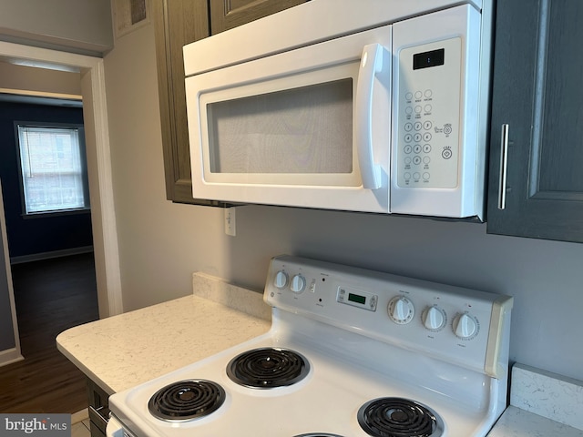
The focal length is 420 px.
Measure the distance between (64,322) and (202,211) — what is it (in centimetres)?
274

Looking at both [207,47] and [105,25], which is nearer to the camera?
[207,47]

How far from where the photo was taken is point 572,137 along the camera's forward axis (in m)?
0.62

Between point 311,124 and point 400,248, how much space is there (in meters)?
0.47

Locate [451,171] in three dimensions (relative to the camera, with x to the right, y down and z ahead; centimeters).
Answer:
(26, -8, 68)

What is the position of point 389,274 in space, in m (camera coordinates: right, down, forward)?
(0.27, 0.15, 1.14)

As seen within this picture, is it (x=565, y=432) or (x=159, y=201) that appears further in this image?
(x=159, y=201)

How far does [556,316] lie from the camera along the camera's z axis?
0.92m

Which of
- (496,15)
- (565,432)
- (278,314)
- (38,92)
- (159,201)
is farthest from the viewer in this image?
(38,92)

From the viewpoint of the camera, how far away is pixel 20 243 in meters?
6.09

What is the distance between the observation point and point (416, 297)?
1030 millimetres

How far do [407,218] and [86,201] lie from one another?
6602 mm

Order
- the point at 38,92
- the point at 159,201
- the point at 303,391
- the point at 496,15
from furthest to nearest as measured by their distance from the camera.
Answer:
the point at 38,92, the point at 159,201, the point at 303,391, the point at 496,15

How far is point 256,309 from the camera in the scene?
1.55 metres

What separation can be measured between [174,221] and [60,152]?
5.31 meters

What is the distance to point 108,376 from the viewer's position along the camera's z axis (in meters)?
1.13

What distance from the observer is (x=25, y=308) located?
4176 mm

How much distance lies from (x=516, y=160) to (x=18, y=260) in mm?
6958

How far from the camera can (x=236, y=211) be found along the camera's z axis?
5.37ft

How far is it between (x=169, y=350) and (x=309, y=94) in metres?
0.87

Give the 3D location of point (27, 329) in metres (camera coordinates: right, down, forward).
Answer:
(-2.29, 0.96, 3.65)

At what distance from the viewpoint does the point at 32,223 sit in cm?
616
